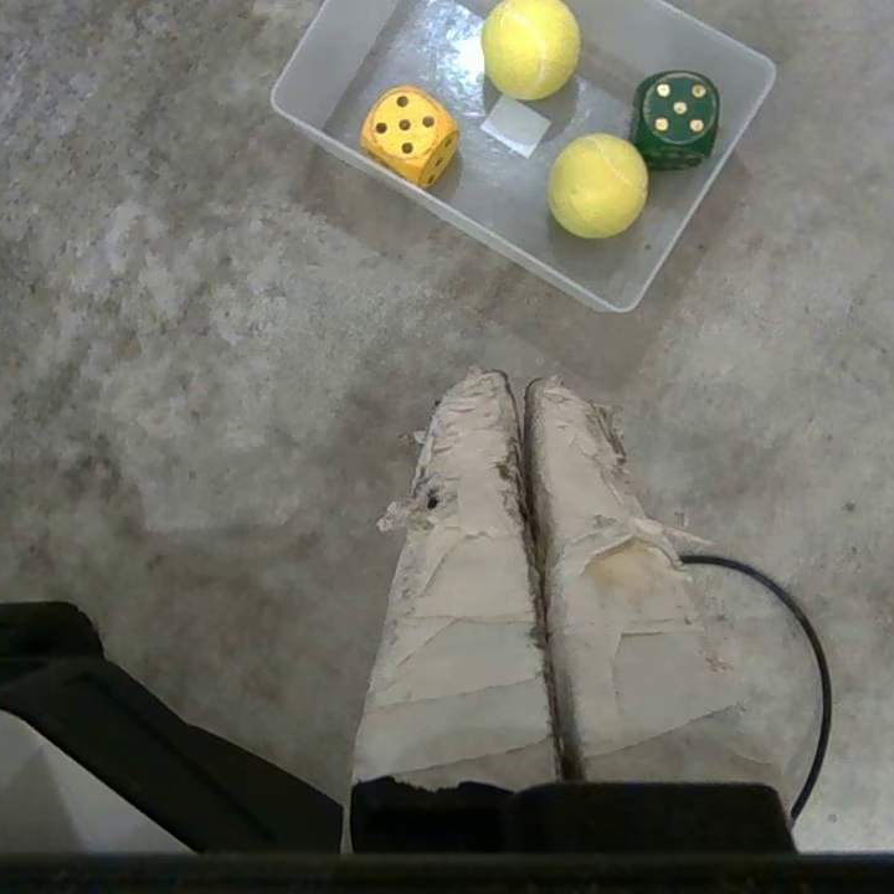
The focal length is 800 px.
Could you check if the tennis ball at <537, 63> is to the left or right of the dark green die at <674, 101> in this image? left
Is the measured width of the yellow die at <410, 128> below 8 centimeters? yes
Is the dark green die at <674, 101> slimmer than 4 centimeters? no
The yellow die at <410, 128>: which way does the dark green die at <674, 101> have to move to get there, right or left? left
